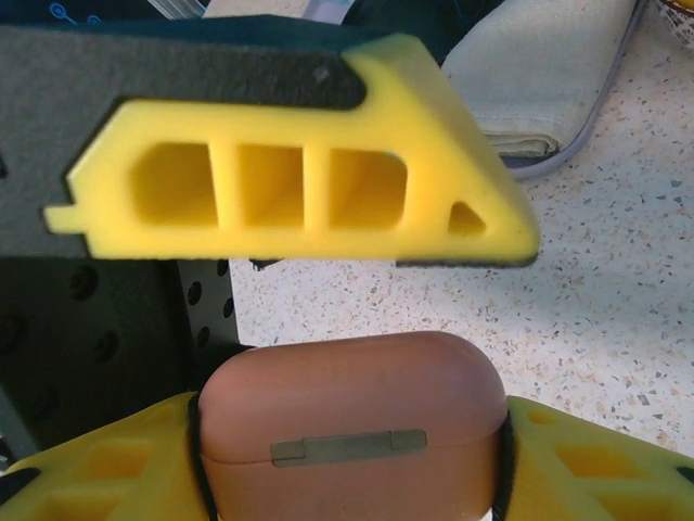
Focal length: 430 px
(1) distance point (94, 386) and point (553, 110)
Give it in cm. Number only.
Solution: 22.9
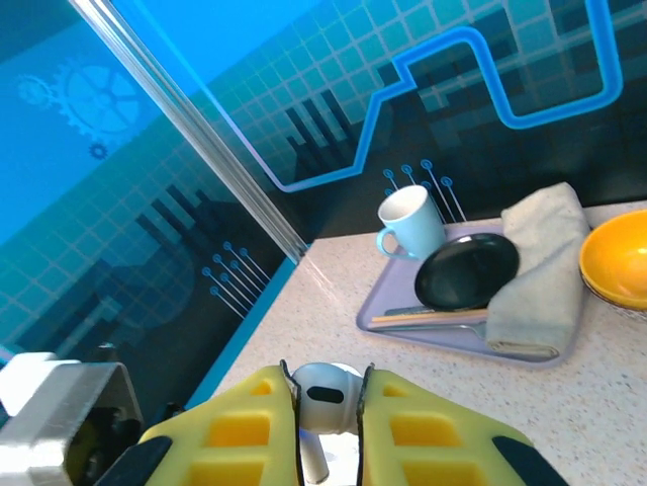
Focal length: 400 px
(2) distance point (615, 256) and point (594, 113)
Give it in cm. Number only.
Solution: 17.8
